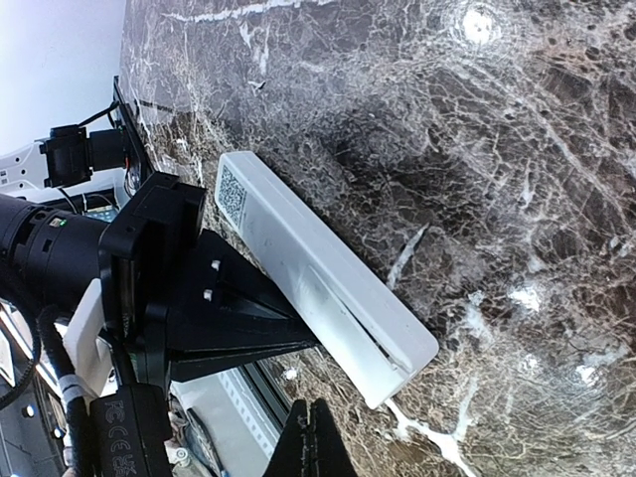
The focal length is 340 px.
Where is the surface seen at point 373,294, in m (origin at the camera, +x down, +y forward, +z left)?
(0.021, 0.129, -0.025)

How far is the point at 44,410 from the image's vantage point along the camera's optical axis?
12.090 feet

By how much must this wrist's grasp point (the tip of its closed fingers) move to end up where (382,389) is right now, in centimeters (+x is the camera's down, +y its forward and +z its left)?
(0.5, 2.6, -2.8)

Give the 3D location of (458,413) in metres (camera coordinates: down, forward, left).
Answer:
(0.072, 0.119, -0.062)

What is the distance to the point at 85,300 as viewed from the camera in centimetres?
11.1

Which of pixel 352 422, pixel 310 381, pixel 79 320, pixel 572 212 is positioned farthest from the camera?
pixel 310 381

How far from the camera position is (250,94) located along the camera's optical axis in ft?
0.606

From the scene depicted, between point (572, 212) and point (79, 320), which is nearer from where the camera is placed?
point (572, 212)

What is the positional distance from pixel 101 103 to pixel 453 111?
0.716m

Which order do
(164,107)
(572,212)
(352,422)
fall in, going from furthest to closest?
(164,107)
(352,422)
(572,212)

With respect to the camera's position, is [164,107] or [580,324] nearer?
[580,324]

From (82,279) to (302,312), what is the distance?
99mm

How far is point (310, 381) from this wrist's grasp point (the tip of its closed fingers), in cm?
11.5

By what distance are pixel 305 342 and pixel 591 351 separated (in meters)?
0.123

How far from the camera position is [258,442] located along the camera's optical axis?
12.15 inches

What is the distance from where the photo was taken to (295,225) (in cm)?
14.7

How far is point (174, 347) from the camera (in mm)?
127

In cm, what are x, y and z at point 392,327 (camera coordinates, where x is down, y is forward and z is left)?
(3.2, 11.9, -3.0)

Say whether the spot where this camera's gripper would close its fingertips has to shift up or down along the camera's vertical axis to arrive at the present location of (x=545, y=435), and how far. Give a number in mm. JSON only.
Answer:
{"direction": "down", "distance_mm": 19}

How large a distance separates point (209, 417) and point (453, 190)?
0.509m

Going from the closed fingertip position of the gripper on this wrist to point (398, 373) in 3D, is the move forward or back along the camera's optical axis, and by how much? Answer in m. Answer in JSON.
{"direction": "forward", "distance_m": 0.019}

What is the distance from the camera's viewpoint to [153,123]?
35.7cm

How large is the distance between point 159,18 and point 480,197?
0.369 m

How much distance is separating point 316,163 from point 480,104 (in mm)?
81

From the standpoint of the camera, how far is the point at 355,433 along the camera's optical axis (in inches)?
7.01

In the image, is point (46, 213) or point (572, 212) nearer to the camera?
point (572, 212)

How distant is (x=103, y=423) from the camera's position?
0.256ft
